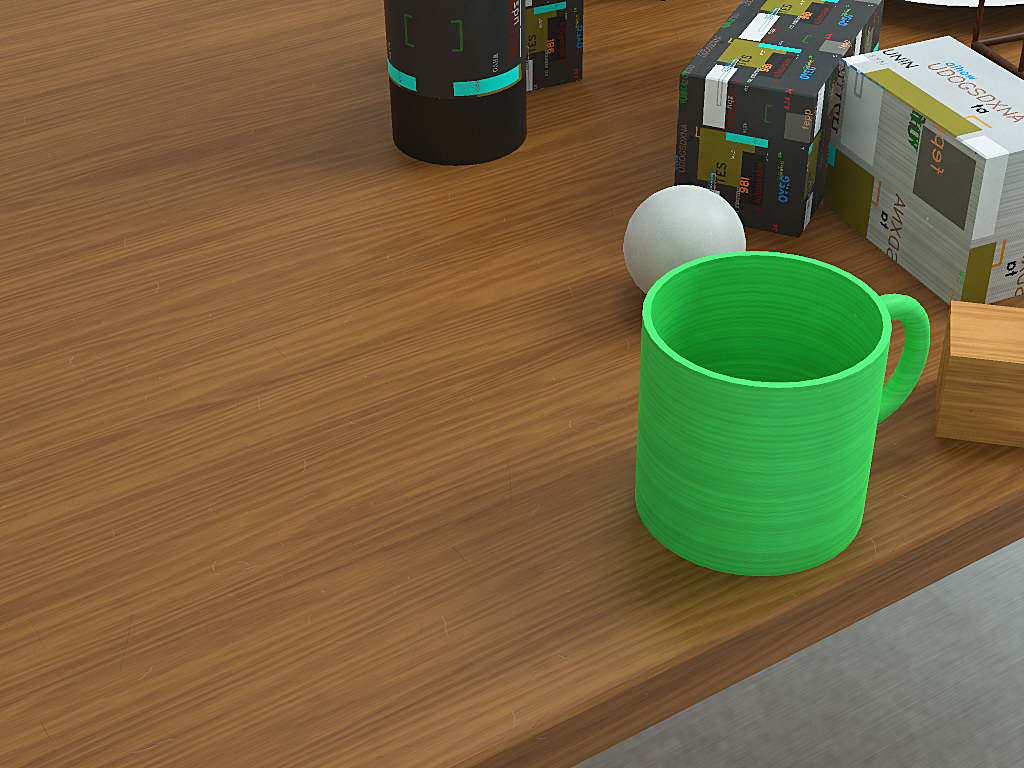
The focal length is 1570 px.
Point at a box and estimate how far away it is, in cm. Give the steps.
Pixel: (769, 106)
Opposite edges: (687, 66), (832, 120)
Apparent span = sqrt((832 - 687)^2 + (120 - 66)^2) = 155 px
True span ≈ 7.8 cm
Depth = focal length * true span / apparent span = 1570 * 7.8 / 155 = 79.0 cm
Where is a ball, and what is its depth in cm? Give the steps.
Pixel: (679, 232)
Opposite edges: (624, 254), (732, 208)
Apparent span = sqrt((732 - 624)^2 + (254 - 208)^2) = 117 px
True span ≈ 5.3 cm
Depth = focal length * true span / apparent span = 1570 * 5.3 / 117 = 71.1 cm
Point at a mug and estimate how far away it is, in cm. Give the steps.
Pixel: (765, 441)
Opposite edges: (693, 562), (813, 259)
Apparent span = sqrt((813 - 693)^2 + (562 - 259)^2) = 326 px
True span ≈ 12.6 cm
Depth = focal length * true span / apparent span = 1570 * 12.6 / 326 = 60.7 cm
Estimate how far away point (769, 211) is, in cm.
78.8
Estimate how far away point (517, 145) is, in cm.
87.1
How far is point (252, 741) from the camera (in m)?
0.53
